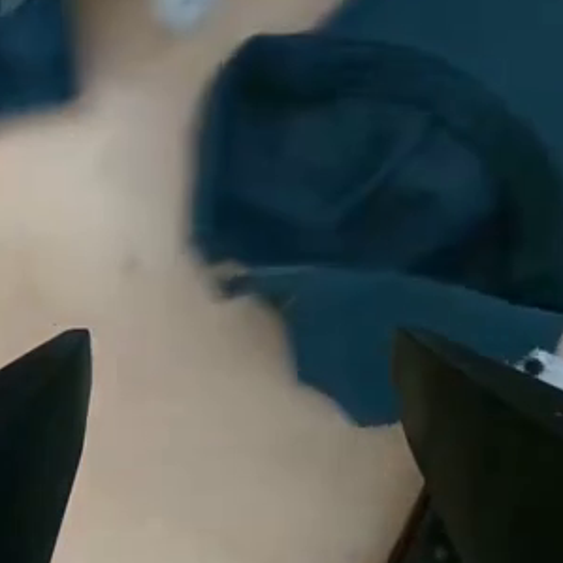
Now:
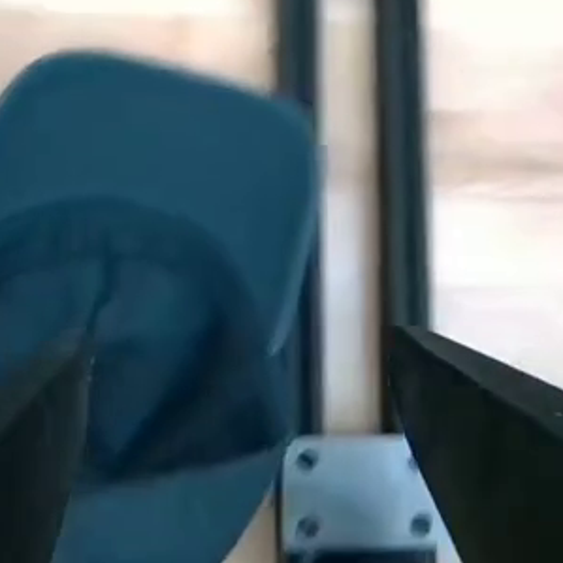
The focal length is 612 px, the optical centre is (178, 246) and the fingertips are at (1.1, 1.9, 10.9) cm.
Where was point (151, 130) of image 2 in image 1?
[527, 24]
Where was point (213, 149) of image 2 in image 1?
out of view
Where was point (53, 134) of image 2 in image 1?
out of view
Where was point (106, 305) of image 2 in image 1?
[415, 157]
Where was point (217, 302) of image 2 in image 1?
[512, 198]
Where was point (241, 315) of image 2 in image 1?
[550, 213]
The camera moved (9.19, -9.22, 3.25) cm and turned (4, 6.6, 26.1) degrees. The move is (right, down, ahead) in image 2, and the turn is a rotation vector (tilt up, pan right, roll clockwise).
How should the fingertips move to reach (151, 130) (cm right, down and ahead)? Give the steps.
Match in image 1: (527, 24)
Lens distortion: small
Corrected for the turn = (527, 24) rotated by (-4, -6.6, -26.1) degrees = (321, -26)
Disparity in x = 321 - 151 = 170 px
Pixels from centre = 321 - 178 = 143 px
Depth = (focal length · move right - pixels from centre · move ahead) / disparity = (612 · 9.19 - 143 · 3.25) / 170 = (5624.28 - 464.75) / 170 = 5159.53 / 170 = 30.4 cm
Right of the camera = (x - centre x) · depth / focal length = (151 - 178) · 30.4 / 612 = -1.3 cm
Down from the camera = (y - centre y) · depth / focal length = (130 - 246) · 30.4 / 612 = -5.8 cm
Offset = (right, down, depth) - fingertips = (-1.3, -5.8, 30.4) - (1.1, 1.9, 10.9) = (-2.4, -7.7, 19.5) cm
Would the fingertips close on that exact spot? no
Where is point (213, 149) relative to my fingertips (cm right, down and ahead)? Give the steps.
Match in image 1: out of view, so can't triangulate
Depth ≈ 29.0 cm
Right of the camera = (x - centre x) · depth / focal length = (213 - 178) · 29.0 / 612 = 1.7 cm
Down from the camera = (y - centre y) · depth / focal length = (149 - 246) · 29.0 / 612 = -4.6 cm
Offset = (right, down, depth) - fingertips = (1.7, -4.6, 29.0) - (1.1, 1.9, 10.9) = (0.6, -6.5, 18.1) cm
Would the fingertips close on that exact spot? no
